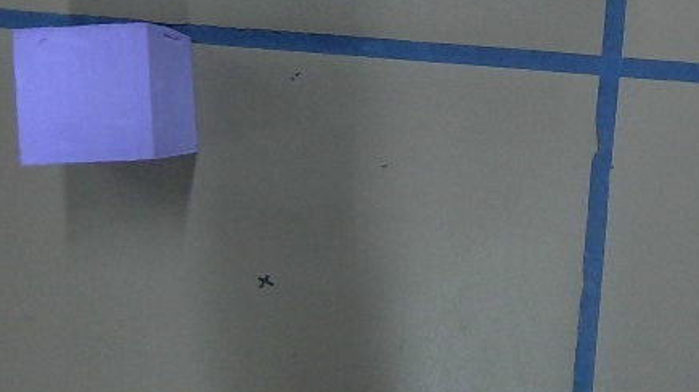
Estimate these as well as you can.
**Question:** Would the purple block make it through a 20 cm-wide passage? Yes or no?
**Answer:** yes

**Question:** Give me the depth of the purple block. I need it in centimetres.
**Answer:** 32.4 cm

